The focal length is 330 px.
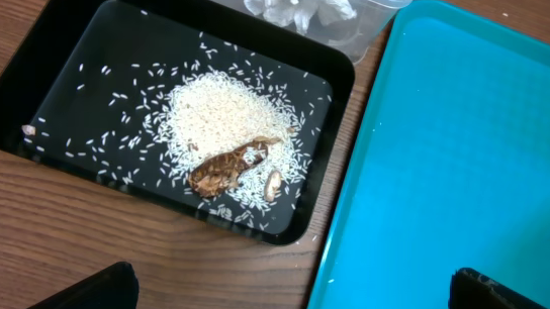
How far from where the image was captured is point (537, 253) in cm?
31.2

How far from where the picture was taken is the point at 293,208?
0.303 meters

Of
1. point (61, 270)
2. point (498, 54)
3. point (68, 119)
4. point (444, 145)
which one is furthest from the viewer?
point (498, 54)

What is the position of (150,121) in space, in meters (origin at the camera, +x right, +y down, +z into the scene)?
(-0.114, -0.030, 0.309)

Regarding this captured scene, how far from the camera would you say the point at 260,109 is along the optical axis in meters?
0.321

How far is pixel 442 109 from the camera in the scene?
0.343 meters

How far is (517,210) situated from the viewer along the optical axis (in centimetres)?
32.2

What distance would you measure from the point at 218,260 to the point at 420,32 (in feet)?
1.060

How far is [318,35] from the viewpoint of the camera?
33.4 cm

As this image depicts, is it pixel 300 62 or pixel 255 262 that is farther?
pixel 300 62

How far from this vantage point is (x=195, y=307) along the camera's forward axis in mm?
277

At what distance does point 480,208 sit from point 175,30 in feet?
1.166

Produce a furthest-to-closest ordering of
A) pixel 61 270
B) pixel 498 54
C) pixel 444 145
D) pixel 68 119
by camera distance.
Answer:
1. pixel 498 54
2. pixel 444 145
3. pixel 68 119
4. pixel 61 270

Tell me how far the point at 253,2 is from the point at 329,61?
9.8 centimetres

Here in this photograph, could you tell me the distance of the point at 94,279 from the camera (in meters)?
0.081

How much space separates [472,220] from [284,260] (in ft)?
0.635

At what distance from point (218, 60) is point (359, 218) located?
0.206 m

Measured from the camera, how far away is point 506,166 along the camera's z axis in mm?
333

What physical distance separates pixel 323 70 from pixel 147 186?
197mm

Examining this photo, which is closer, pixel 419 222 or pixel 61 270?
pixel 61 270

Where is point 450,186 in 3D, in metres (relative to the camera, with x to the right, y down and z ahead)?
(0.179, 0.032, 0.322)

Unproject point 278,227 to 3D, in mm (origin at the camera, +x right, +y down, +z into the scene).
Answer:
(4, 67, 298)
